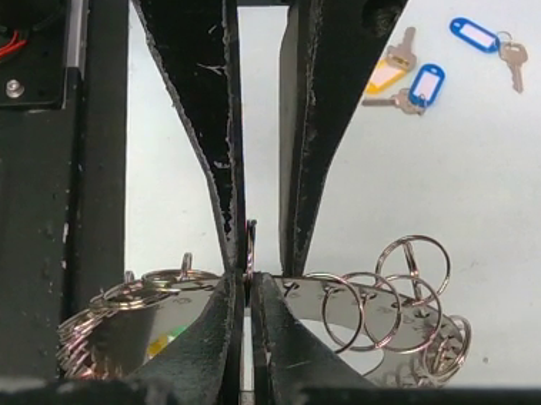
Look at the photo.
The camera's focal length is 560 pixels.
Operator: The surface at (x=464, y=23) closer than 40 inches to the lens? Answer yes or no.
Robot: Yes
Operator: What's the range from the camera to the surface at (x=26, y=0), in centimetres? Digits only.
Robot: 44
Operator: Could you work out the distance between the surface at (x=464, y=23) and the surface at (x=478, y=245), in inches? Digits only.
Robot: 9
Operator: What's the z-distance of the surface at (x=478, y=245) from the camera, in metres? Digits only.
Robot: 0.42
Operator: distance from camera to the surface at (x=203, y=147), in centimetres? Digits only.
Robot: 13
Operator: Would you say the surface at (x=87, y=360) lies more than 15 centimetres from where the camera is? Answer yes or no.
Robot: Yes
